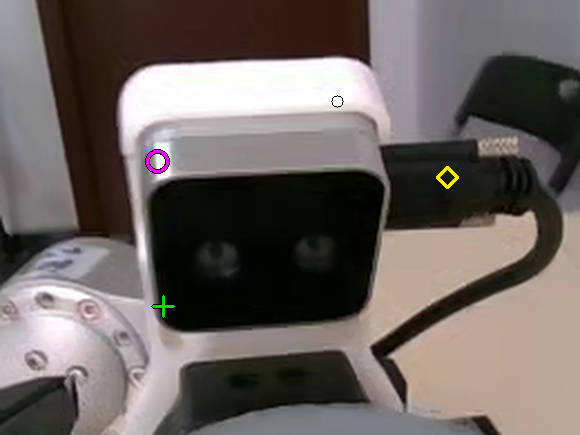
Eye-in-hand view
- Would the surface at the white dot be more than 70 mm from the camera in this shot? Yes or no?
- yes
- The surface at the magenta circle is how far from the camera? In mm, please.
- 146 mm
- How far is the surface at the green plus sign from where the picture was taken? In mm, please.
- 162 mm
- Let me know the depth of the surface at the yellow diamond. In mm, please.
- 182 mm
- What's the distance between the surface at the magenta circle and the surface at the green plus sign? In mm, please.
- 30 mm
